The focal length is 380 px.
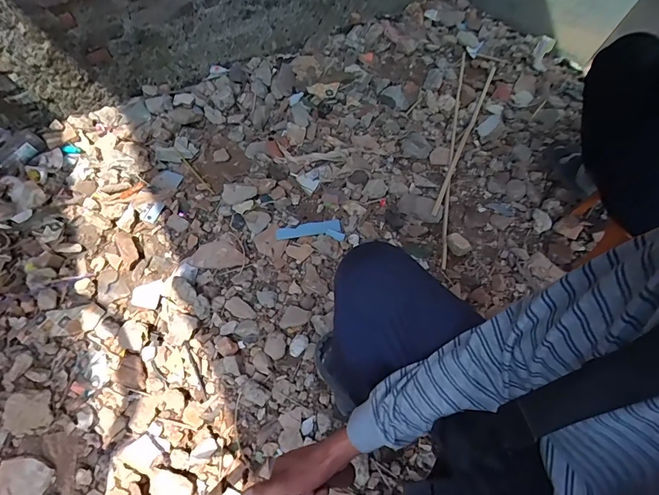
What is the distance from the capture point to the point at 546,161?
127.8cm

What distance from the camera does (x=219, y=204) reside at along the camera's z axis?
1.25 meters

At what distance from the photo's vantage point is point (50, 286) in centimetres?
107.0

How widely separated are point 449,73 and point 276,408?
1.48m

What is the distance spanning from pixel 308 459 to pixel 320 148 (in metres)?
1.09

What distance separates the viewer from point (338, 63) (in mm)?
1685

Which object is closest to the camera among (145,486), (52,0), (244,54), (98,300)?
(145,486)

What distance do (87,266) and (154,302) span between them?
0.25m

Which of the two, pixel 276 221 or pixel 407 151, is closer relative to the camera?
pixel 276 221

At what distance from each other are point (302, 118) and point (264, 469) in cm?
115.1

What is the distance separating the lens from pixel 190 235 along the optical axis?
46.35 inches

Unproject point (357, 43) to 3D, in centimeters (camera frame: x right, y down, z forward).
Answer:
(13.2, -95.8, 179.7)

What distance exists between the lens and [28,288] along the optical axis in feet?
3.47

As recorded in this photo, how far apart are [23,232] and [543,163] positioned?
165.2cm

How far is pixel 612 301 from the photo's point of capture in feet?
1.01

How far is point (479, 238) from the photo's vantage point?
46.53 inches

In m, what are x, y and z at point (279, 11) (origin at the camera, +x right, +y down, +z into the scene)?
(-0.214, -1.015, 1.647)

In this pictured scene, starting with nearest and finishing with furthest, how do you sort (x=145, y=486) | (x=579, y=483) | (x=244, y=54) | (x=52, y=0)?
(x=579, y=483) < (x=145, y=486) < (x=52, y=0) < (x=244, y=54)

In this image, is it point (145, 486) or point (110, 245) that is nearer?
point (145, 486)

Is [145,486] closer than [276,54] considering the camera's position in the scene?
Yes

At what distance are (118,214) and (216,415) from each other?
0.70 m

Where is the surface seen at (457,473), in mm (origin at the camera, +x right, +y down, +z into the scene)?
(140, 246, 417)

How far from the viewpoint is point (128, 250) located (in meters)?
1.11
